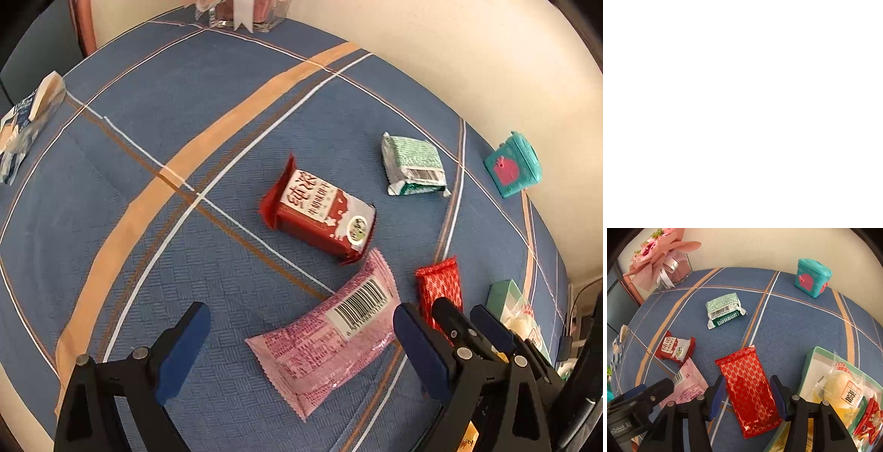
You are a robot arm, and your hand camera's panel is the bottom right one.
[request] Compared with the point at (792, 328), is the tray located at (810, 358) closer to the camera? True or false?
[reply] true
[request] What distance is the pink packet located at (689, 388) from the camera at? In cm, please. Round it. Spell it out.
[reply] eleven centimetres
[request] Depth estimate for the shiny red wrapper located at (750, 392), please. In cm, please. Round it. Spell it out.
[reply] thirteen centimetres
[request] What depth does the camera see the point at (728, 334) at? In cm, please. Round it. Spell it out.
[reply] eighteen centimetres
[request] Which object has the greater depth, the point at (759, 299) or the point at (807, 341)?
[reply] the point at (759, 299)
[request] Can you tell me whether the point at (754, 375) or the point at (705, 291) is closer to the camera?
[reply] the point at (754, 375)
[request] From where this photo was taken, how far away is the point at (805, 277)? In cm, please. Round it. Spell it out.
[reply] eighteen centimetres
